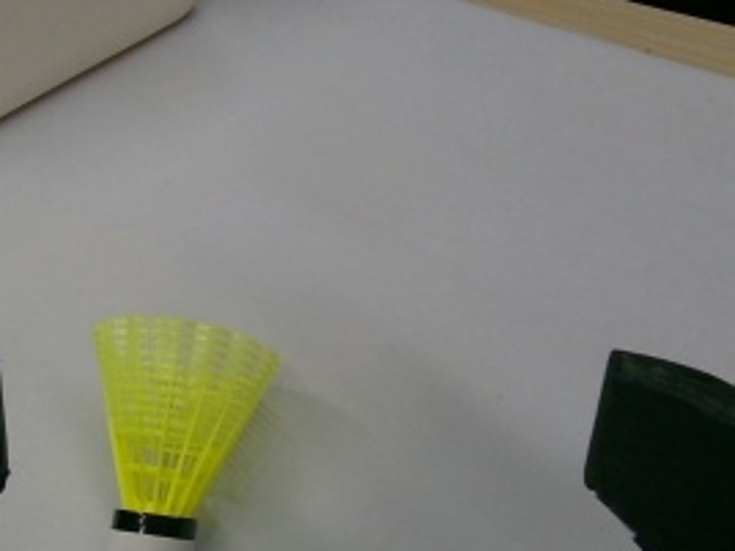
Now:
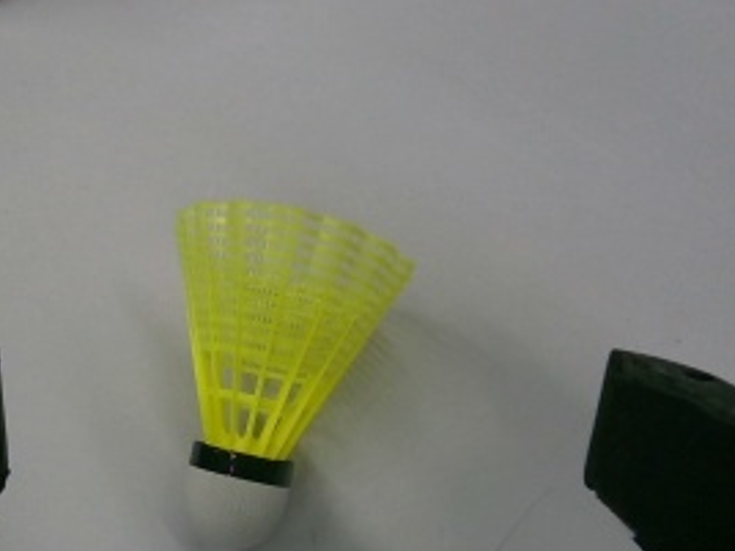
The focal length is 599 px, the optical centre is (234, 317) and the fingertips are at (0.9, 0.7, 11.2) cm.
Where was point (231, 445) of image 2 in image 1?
[142, 508]
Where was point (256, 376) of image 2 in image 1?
[156, 451]
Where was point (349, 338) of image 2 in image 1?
[229, 415]
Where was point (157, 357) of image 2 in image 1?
[85, 446]
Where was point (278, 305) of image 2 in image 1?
[169, 393]
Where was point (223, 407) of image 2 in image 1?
[134, 478]
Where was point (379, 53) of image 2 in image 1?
[257, 186]
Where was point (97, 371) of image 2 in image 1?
[34, 462]
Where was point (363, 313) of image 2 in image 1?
[238, 394]
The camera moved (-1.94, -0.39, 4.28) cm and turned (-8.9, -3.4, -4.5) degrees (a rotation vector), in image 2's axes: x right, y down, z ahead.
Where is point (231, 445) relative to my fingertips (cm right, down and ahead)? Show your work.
Match in image 1: (142, 508)
Lens distortion: small
Without the rotation = (142, 508) rotated by (8.9, 3.4, 4.5) degrees = (170, 403)
Disparity in x = 170 − 231 = -61 px
Pixels from centre = 170 − 234 = -64 px
Depth = (focal length × move right − pixels from centre × move ahead) ÷ disparity = (599 × (-1.94) − (-64) × 4.28) ÷ (-61) = (-1162.06 − (-273.92)) ÷ (-61) = -888.14 ÷ (-61) = 14.6 cm
Right of the camera = (x − centre x) × depth ÷ focal length = (231 − 234) × 14.6 ÷ 599 = -0.1 cm
Down from the camera = (y − centre y) × depth ÷ focal length = (445 − 317) × 14.6 ÷ 599 = 3.1 cm
Offset = (right, down, depth) − fingertips = (-0.1, 3.1, 14.6) − (0.9, 0.7, 11.2) = (-1.0, 2.4, 3.4) cm
Would the fingertips close on that exact spot? no
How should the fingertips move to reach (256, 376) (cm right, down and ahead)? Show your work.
Match in image 1: (156, 451)
Lens distortion: small
Without the rotation = (156, 451) rotated by (8.9, 3.4, 4.5) degrees = (187, 350)
Disparity in x = 187 − 256 = -69 px
Pixels from centre = 187 − 234 = -47 px
Depth = (focal length × move right − pixels from centre × move ahead) ÷ disparity = (599 × (-1.94) − (-47) × 4.28) ÷ (-69) = (-1162.06 − (-201.16)) ÷ (-69) = -960.9 ÷ (-69) = 13.9 cm
Right of the camera = (x − centre x) × depth ÷ focal length = (256 − 234) × 13.9 ÷ 599 = 0.5 cm
Down from the camera = (y − centre y) × depth ÷ focal length = (376 − 317) × 13.9 ÷ 599 = 1.4 cm
Offset = (right, down, depth) − fingertips = (0.5, 1.4, 13.9) − (0.9, 0.7, 11.2) = (-0.4, 0.7, 2.7) cm
Would the fingertips close on that exact spot? no
